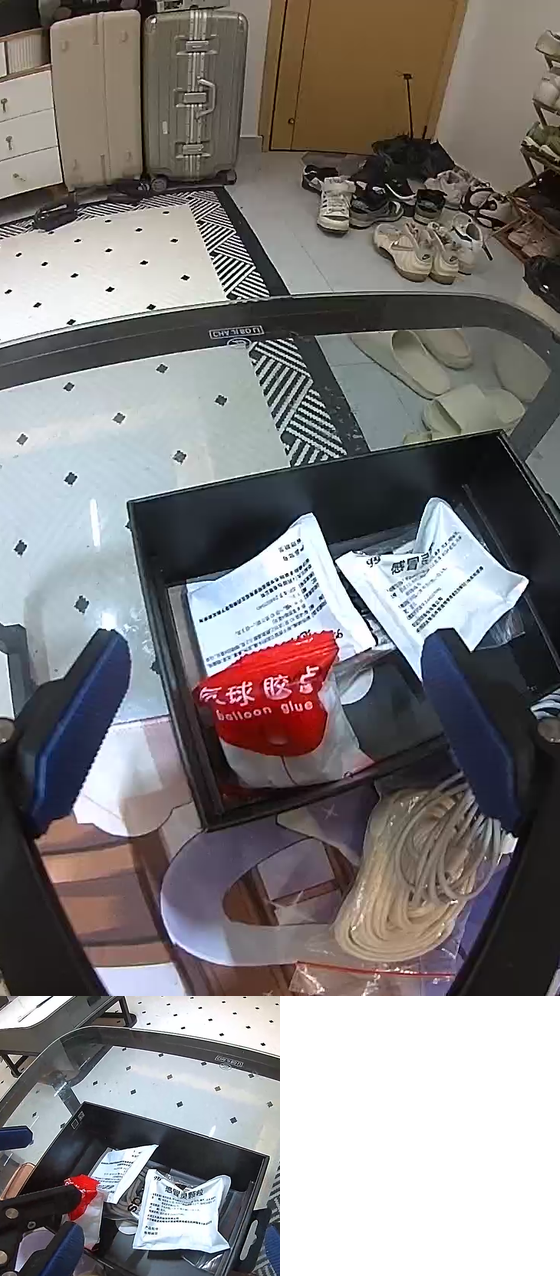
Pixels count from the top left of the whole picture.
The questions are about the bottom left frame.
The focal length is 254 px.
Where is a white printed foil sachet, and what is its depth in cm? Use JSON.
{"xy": [184, 1211], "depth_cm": 20.9}
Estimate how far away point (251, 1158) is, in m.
0.187
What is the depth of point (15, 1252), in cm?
8.9
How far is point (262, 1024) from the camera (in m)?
1.052
